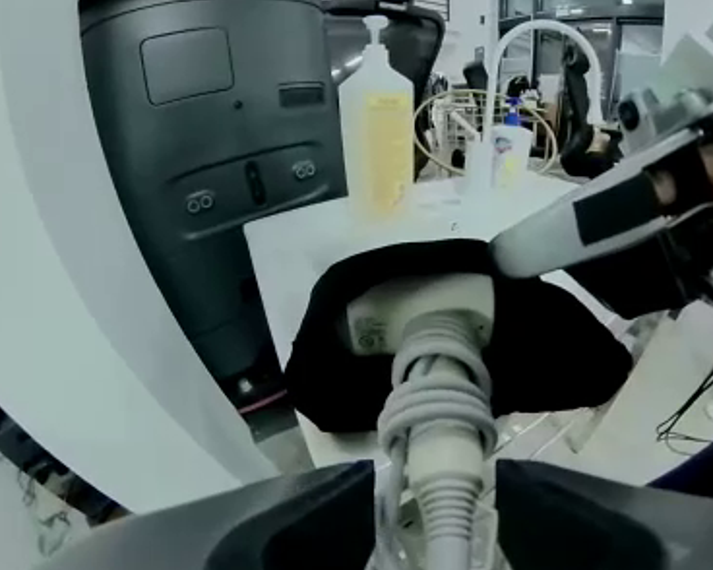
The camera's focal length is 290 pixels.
Looking at this photo, what's the depth of point (522, 194)?
=> ~56.7 cm.
how far away is point (258, 150) from the camera in this shot
=> ~58.8 cm.
Check: point (186, 336) nearer than 30 cm to camera? Yes or no?
=> No.
does the camera sit more than 60 cm from point (264, 251)
Yes or no?
=> No.
Depth reading at point (582, 444)?
=> ~77.3 cm.
